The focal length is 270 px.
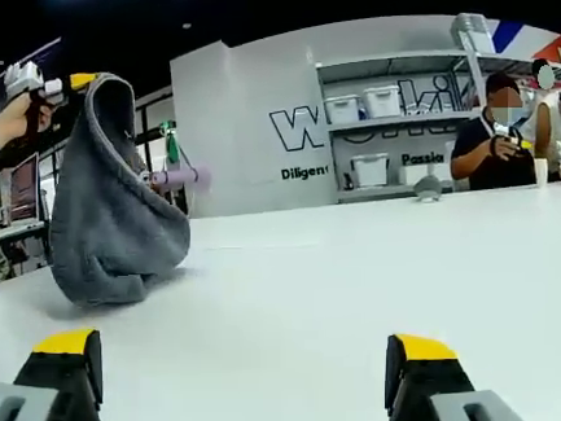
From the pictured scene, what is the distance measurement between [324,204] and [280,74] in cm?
152.0

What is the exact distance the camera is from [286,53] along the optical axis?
2.74 metres

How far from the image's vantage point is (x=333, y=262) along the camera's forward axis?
18.12 inches

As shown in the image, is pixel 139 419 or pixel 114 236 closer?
pixel 139 419

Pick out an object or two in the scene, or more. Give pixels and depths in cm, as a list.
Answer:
- white table (372, 275): 37.6 cm
- grey towel (113, 204): 33.1 cm

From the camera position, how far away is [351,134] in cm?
270.3

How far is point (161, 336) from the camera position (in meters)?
0.26

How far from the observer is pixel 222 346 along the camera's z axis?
0.24m

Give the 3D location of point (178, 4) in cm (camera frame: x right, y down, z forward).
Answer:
(-99.0, -216.9, 210.4)

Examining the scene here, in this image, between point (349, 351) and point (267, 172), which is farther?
point (267, 172)

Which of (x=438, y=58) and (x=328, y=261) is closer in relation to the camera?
(x=328, y=261)

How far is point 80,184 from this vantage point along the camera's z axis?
0.29 meters

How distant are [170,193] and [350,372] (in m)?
2.82

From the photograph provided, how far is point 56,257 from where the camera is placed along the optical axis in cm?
26.3

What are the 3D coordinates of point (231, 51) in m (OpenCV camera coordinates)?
(-0.540, -1.919, 2.843)

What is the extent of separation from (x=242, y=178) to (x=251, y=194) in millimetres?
215

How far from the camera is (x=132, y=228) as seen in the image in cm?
35.4

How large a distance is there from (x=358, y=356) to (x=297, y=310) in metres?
0.11
